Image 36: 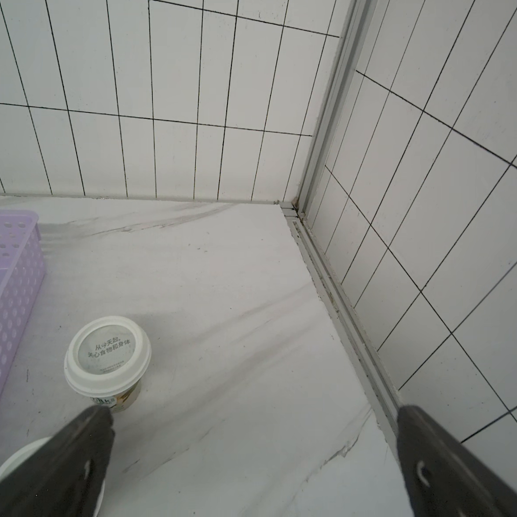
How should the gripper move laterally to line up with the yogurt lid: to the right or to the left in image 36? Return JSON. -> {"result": "left"}
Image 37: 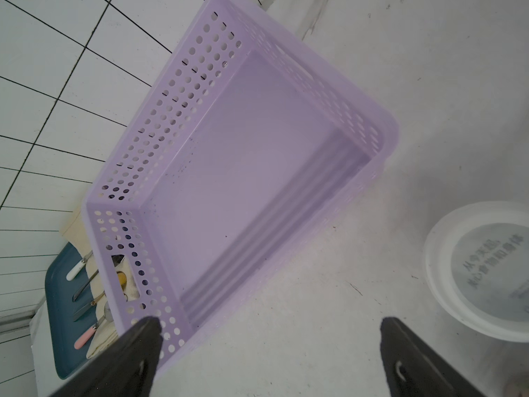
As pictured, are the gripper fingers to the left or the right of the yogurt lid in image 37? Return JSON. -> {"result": "left"}
